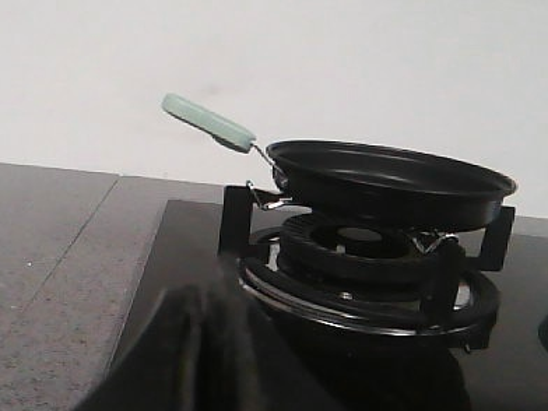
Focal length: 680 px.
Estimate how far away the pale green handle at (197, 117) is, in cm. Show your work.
True span ≈ 6.0 cm
Endpoints: (163, 100), (251, 145)
Apparent span = √((251 − 163)² + (145 − 100)²) = 99 px
Depth = focal length × true span / apparent span = 680 × 6.0 / 99 = 41.2 cm
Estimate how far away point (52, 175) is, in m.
0.73
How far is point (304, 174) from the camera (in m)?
0.42
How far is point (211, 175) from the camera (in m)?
0.76
